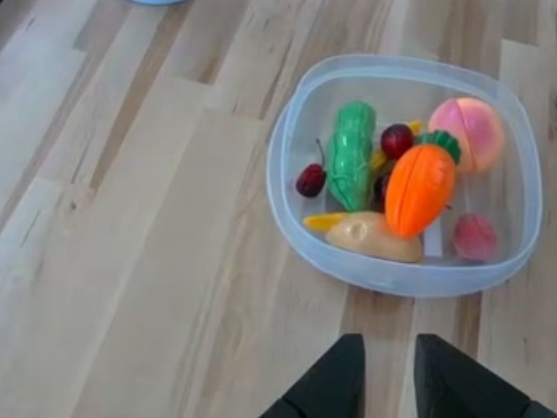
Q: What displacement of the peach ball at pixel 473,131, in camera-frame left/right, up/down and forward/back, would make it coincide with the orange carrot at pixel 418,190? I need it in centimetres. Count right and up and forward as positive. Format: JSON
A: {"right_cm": -4.0, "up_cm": -4.4, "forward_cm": -3.5}
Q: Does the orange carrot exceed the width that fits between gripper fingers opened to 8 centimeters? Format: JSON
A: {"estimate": false}
